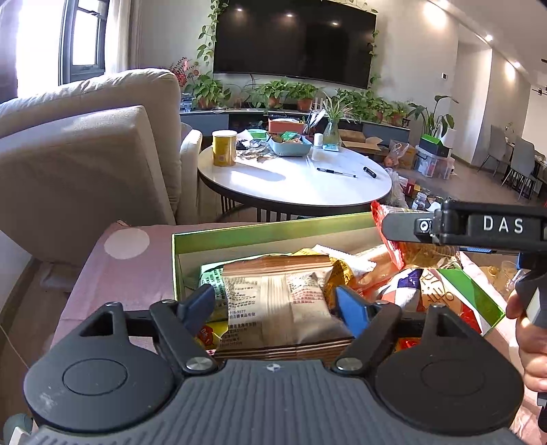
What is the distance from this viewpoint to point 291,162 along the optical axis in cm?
94.2

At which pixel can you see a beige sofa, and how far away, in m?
[85,147], 0.305 m

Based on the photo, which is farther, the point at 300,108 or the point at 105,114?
the point at 300,108

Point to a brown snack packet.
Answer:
[280, 301]

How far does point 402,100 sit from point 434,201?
2.21 meters

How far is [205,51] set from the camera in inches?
72.90

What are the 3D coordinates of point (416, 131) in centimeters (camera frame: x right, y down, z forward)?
(169.9, -114.8, 253.5)

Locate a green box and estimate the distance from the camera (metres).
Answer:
(274, 230), 0.267 metres

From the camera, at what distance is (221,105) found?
6.876 ft

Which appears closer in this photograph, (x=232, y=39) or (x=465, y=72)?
(x=232, y=39)

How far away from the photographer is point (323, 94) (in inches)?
89.92

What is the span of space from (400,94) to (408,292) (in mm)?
3082

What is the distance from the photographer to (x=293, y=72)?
2.12 m

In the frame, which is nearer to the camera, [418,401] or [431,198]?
[418,401]

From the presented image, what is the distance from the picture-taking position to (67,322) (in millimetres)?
195

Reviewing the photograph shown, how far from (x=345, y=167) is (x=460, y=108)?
11.546 ft

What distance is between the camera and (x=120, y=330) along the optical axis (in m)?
0.07

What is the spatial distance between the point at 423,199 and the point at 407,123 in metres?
2.21

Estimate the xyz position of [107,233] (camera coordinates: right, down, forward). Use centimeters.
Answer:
(-25.2, 0.7, 33.2)

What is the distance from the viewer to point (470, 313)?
6.87 inches

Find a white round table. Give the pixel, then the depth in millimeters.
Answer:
[294, 181], 790 millimeters

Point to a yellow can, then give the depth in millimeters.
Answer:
(224, 148), 837 millimeters
